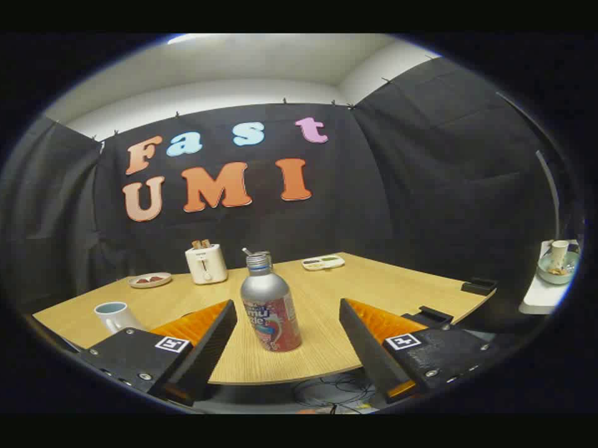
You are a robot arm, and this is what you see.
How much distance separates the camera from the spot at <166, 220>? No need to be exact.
Around 860 mm.
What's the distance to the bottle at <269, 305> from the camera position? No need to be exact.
Around 229 mm.
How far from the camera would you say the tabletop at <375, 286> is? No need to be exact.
Around 473 mm.
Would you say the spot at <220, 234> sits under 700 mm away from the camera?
No.
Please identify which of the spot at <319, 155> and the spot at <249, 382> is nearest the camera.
The spot at <249, 382>.
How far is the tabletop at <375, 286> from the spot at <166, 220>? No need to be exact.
Around 957 mm.
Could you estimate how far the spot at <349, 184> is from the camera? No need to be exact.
Around 1068 mm.
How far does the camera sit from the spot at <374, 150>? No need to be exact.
Around 1072 mm.
